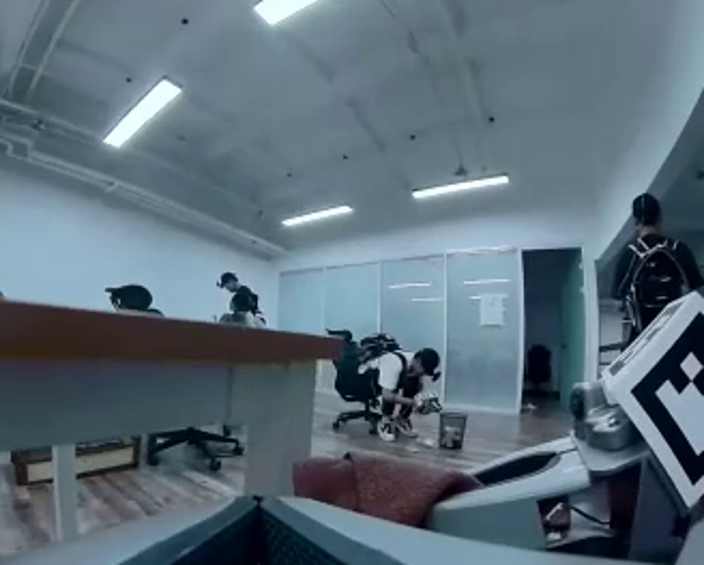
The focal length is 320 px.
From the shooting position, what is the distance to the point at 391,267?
563.2cm

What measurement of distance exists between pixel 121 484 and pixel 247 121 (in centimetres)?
429.8

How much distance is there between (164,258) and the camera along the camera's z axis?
14.172 feet

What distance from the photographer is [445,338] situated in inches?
197.34

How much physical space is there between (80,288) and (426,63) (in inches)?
187.24

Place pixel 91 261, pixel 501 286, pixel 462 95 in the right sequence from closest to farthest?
pixel 91 261 < pixel 462 95 < pixel 501 286

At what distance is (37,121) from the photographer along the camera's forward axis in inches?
84.73

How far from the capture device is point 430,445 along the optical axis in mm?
2520

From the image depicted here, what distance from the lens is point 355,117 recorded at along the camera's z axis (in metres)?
4.20

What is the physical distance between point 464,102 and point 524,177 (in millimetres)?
1708

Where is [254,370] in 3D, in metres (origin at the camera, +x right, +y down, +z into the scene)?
(-0.077, 0.071, 0.247)

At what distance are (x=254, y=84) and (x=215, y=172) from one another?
208.6 cm

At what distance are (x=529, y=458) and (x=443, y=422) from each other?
103.85 inches

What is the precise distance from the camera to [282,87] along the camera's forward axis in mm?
3547

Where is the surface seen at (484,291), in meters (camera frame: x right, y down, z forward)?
(1.980, 0.092, 4.989)

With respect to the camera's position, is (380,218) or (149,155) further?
(380,218)

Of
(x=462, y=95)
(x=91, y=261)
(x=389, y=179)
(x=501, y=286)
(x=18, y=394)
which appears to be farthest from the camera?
(x=389, y=179)

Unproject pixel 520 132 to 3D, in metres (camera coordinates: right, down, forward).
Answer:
(2.349, -2.058, 4.390)

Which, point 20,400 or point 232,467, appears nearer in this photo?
point 20,400

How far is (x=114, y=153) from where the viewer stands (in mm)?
3375

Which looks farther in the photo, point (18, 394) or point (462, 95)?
point (462, 95)

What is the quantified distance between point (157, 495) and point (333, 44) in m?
4.03

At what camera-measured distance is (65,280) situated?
290.1 centimetres
